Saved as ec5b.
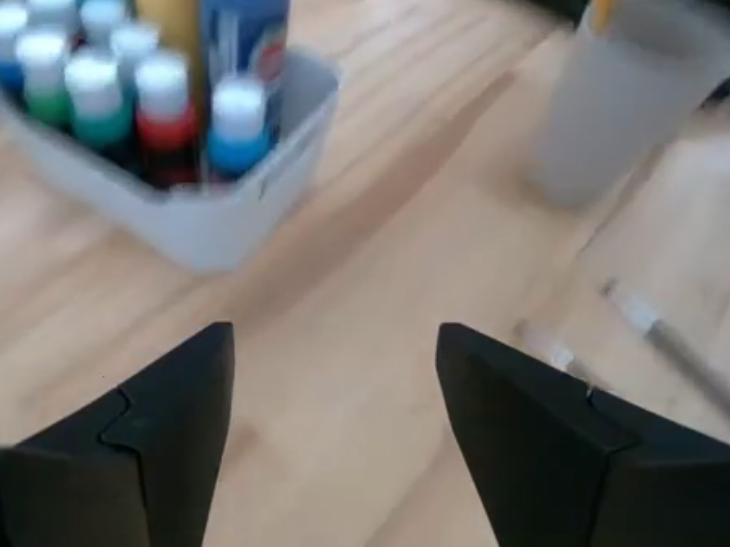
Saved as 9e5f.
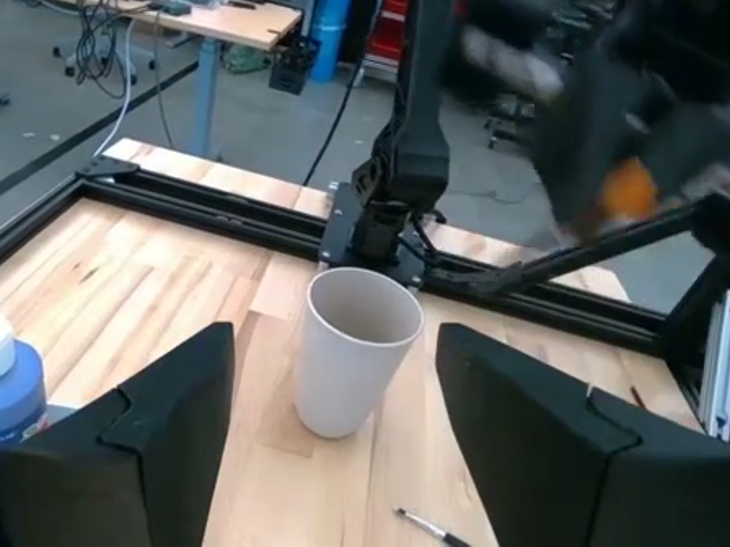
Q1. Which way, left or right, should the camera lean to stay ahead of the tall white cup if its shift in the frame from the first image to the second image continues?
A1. left

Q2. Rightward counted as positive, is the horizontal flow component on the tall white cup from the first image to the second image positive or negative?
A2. negative

